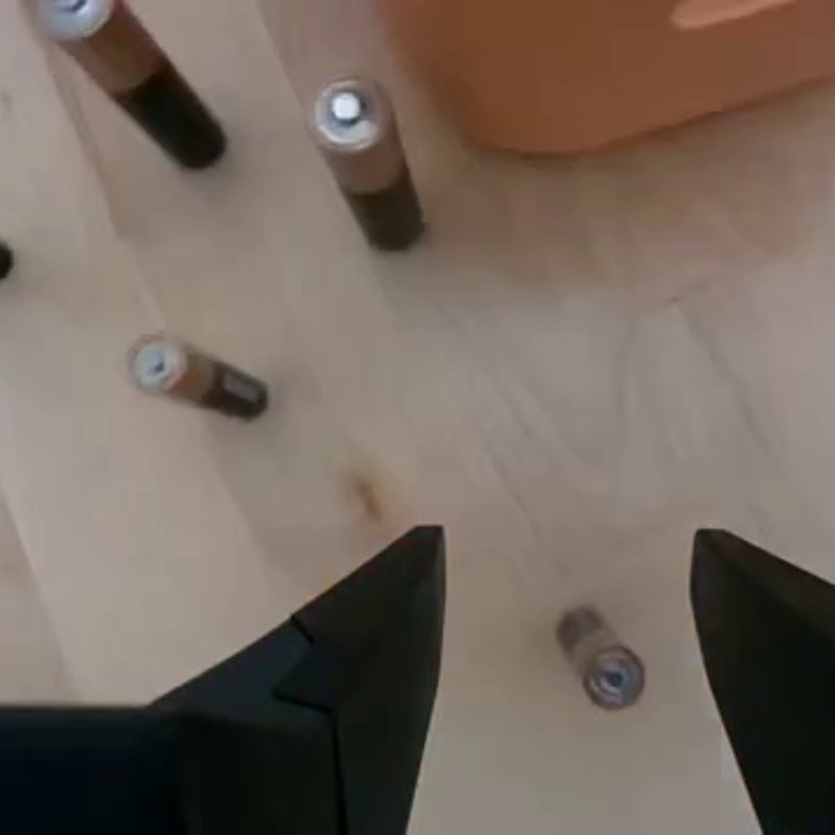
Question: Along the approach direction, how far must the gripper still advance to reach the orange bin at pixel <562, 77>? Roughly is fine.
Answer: 0.04 meters or so.

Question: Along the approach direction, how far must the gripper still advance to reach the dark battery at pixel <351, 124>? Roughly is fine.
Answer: 0.03 meters or so.

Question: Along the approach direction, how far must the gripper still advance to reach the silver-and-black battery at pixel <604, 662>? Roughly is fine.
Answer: 0.03 meters or so.

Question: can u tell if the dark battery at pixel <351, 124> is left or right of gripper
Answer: I'm going with left.

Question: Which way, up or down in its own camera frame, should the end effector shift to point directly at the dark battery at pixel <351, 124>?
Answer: In the picture, up.

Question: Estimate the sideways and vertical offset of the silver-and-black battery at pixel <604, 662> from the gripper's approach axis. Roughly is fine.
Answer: The sideways and vertical offset from the gripper's axis to the silver-and-black battery at pixel <604, 662> is 0.01 meters to the right and 0.05 meters down.

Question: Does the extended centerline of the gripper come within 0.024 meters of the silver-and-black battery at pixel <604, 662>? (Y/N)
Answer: N

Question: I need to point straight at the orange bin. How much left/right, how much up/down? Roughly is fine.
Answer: I'd say 0.00 meters to the left and 0.07 meters up.

